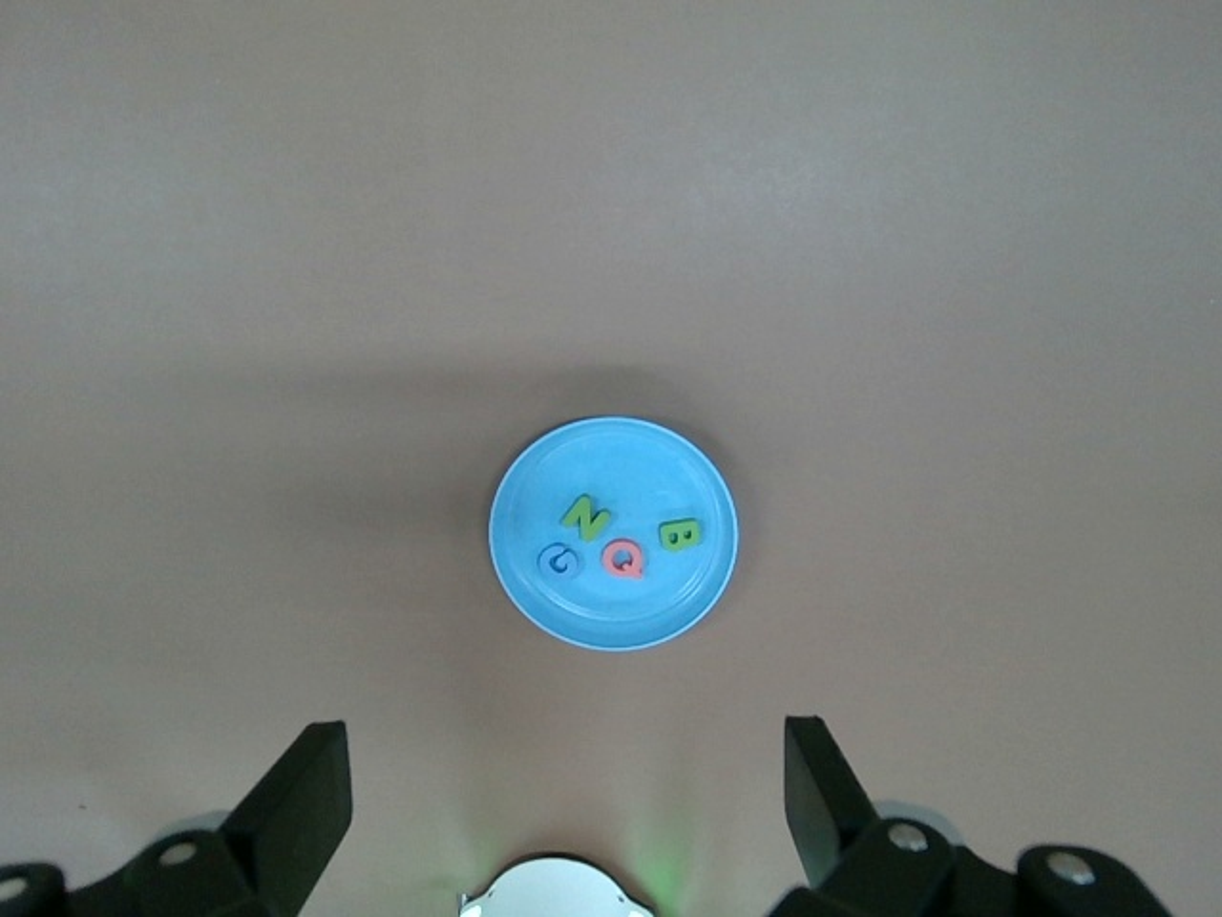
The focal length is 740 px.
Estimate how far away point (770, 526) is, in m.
0.60
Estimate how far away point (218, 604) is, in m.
0.64
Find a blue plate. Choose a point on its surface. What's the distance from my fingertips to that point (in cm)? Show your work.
Where the fingertips would meet: at (566, 730), depth ≈ 16.4 cm
Blue plate: at (613, 530), depth ≈ 60.5 cm
Forward = object depth - fingertip depth = 60.5 - 16.4 = 44.1 cm
Right of the fingertips ≈ 0.9 cm
Down from the fingertips ≈ -0.4 cm
Distance = √(forward² + right² + down²) = √(44.1² + 0.9² + (-0.4)²) = 44.1 cm
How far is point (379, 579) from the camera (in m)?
0.63
